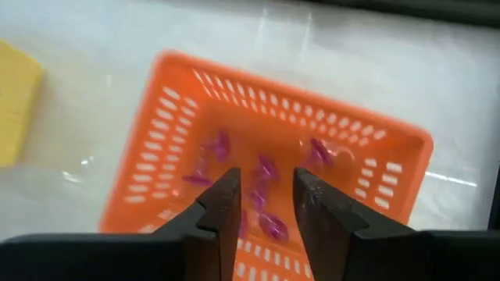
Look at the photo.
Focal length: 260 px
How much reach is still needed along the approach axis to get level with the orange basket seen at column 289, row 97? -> 4 centimetres from the fingertips.
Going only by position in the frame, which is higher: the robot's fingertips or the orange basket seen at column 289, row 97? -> In the frame, the orange basket seen at column 289, row 97 appears higher than the robot's fingertips.
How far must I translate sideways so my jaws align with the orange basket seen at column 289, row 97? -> My estimate is 1 centimetre to the right.
